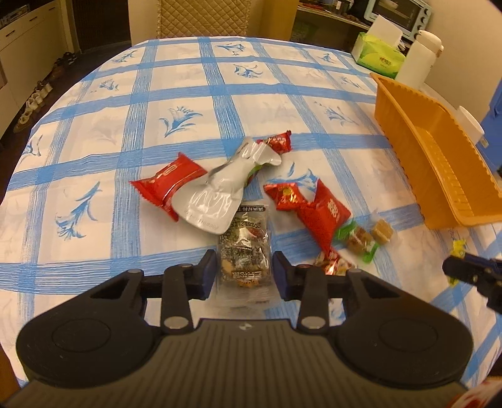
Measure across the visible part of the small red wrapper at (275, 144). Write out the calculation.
Real span ≈ 2.0 cm
Edges: (273, 135), (279, 154)
Apparent span = √((279 − 273)² + (154 − 135)²) = 20 px
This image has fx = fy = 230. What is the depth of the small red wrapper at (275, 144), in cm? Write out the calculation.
Depth = focal length × real span ÷ apparent span = 230 × 2.0 ÷ 20 = 23.0 cm
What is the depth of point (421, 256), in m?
0.199
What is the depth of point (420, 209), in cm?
23.5
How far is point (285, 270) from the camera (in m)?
0.108
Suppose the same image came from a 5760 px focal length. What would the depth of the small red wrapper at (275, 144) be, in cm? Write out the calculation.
Depth = focal length × real span ÷ apparent span = 5760 × 2.0 ÷ 20 = 576.0 cm
